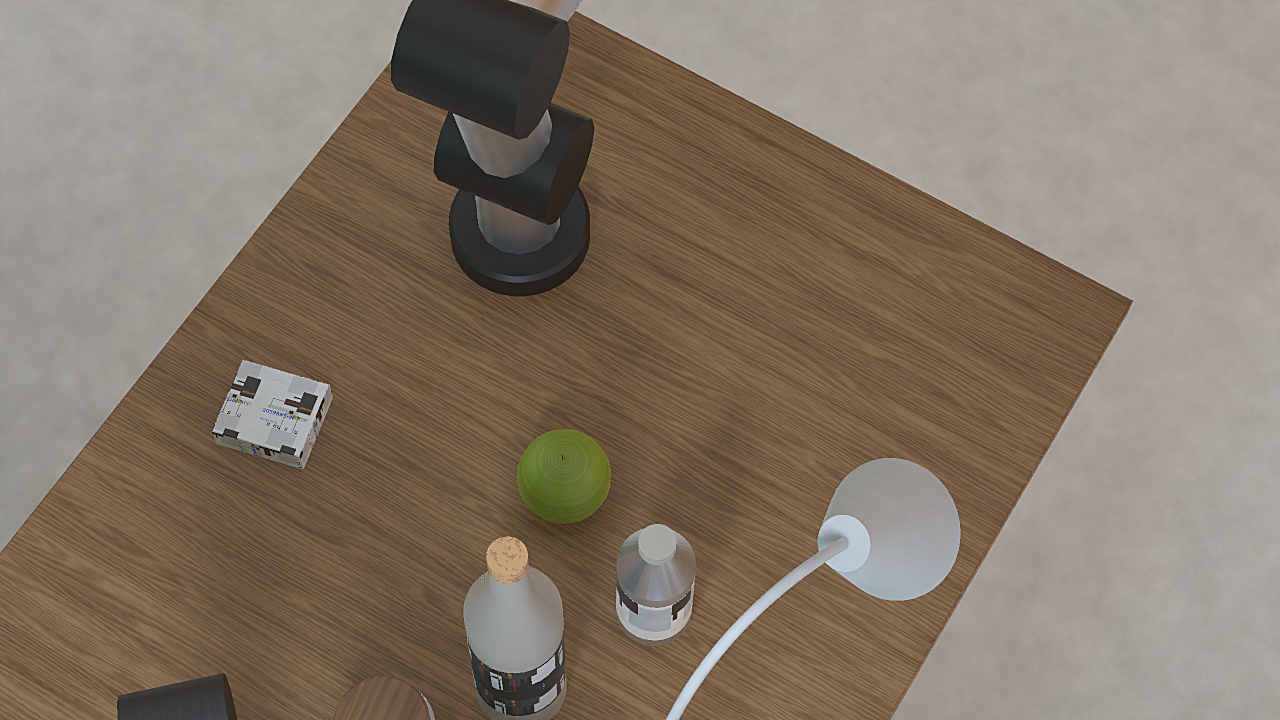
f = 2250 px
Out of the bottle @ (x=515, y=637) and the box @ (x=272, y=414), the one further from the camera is the box.
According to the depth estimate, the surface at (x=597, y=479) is 190 cm from the camera.
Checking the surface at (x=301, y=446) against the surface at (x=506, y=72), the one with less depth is the surface at (x=506, y=72).
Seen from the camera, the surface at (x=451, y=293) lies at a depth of 205 cm.
